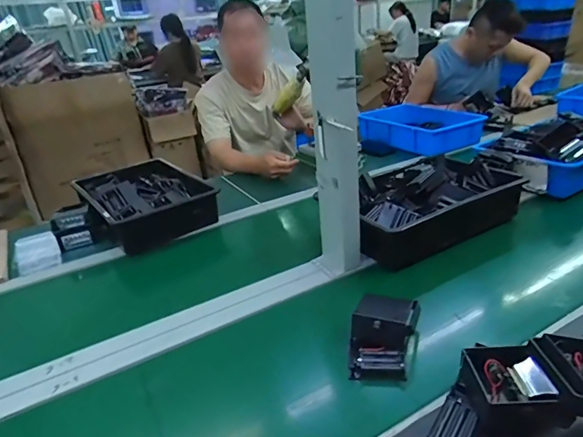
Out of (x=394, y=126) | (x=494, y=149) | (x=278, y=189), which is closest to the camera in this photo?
(x=494, y=149)

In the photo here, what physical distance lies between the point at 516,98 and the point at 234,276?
4.651 feet

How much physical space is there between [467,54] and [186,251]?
1.651 m

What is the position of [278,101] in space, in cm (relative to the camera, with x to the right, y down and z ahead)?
(-4.4, -40.1, 144.8)

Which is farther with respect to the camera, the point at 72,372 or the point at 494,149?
the point at 494,149

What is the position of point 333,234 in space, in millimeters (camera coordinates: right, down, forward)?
(81, 32, 824)

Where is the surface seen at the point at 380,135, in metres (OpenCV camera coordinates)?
(0.335, -0.311, 1.590)

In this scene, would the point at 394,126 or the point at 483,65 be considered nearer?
the point at 394,126

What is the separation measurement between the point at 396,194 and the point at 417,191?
1.70 inches

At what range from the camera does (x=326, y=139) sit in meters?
0.736

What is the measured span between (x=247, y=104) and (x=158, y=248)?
0.788 meters

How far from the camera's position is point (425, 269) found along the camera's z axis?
0.889 meters

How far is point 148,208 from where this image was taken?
41.06 inches

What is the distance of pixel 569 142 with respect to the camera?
0.994 meters

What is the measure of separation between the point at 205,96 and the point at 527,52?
1391 millimetres

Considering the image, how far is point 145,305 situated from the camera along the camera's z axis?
3.324ft

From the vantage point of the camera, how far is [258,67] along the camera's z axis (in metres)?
1.640

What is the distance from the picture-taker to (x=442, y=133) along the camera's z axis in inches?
53.77

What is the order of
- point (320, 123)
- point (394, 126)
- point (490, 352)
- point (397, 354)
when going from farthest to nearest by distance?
point (394, 126) > point (320, 123) > point (397, 354) > point (490, 352)

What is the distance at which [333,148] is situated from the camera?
0.731 metres

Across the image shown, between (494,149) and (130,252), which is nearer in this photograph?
(130,252)

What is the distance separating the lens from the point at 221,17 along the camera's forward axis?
1.495 m

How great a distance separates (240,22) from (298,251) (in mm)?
844
